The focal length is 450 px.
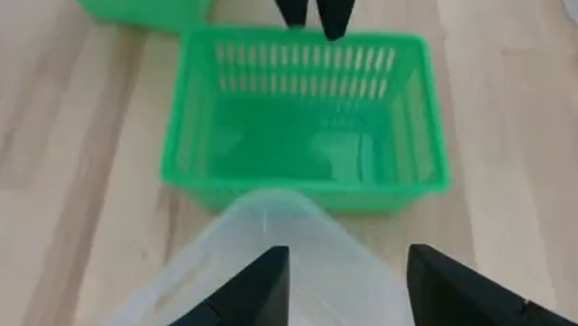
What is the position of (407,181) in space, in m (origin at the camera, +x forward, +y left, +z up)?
(0.272, -0.073, -0.012)

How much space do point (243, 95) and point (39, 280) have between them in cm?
17.0

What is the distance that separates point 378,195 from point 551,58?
8.88 inches

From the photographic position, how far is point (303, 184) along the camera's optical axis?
233 mm

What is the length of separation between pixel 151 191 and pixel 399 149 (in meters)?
0.161

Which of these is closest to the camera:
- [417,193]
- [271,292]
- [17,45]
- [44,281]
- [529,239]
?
[271,292]

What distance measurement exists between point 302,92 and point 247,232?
10.7 cm

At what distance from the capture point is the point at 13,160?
292 millimetres

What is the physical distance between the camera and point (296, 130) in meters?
0.310

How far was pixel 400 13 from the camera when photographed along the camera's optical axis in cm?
37.4

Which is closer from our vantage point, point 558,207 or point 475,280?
point 475,280

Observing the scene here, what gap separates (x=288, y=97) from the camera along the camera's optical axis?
0.317 meters

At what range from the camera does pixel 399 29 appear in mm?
364

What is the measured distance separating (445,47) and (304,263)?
0.699ft

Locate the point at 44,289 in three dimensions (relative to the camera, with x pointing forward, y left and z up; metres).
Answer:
(0.250, 0.137, -0.071)

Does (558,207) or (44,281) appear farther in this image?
(558,207)

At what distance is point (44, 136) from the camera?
11.90 inches

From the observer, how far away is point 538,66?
34.9 centimetres

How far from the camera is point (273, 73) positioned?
0.992ft

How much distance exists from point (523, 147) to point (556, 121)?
39 mm

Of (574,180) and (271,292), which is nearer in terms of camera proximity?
(271,292)

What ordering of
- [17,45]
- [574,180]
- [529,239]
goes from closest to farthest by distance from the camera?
[529,239]
[574,180]
[17,45]

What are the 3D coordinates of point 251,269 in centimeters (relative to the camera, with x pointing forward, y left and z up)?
(8.9, 0.8, -2.1)
